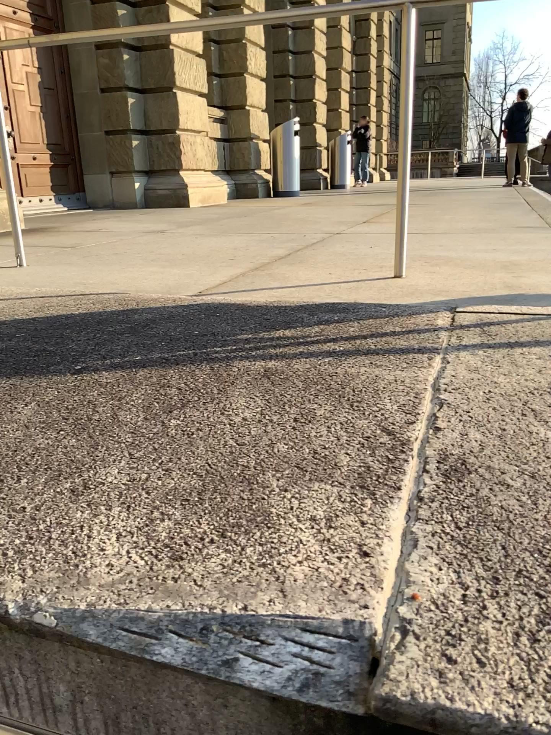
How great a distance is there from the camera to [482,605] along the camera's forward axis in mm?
554

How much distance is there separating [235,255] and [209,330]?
1.84 meters

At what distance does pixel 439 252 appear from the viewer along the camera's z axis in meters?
3.01

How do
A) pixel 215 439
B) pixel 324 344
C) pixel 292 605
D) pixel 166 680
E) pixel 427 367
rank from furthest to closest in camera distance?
pixel 324 344 → pixel 427 367 → pixel 215 439 → pixel 166 680 → pixel 292 605

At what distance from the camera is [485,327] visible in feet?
4.83

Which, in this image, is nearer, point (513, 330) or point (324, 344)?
point (324, 344)

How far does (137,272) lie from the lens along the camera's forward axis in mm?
2646

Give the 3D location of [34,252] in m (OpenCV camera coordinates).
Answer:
(-1.36, -0.60, 3.44)

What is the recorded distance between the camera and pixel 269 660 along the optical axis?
0.53 m

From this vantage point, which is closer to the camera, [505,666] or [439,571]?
[505,666]

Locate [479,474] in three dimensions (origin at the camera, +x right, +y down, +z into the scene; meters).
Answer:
(0.26, 0.14, 0.77)

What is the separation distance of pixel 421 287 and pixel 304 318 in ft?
2.18

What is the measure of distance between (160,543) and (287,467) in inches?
8.2

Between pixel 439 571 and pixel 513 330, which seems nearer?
pixel 439 571

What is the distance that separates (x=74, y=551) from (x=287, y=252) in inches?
112

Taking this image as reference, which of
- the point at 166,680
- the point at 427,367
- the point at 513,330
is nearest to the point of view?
the point at 166,680

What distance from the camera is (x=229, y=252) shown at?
3.42m

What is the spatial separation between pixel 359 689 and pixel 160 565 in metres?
0.24

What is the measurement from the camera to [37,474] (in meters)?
0.82

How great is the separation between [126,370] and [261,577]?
688 millimetres

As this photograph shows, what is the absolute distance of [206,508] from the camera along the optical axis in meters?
0.72

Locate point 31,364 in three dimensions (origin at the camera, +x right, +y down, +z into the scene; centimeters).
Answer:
(-50, 1, 126)

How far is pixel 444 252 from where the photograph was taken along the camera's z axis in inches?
118
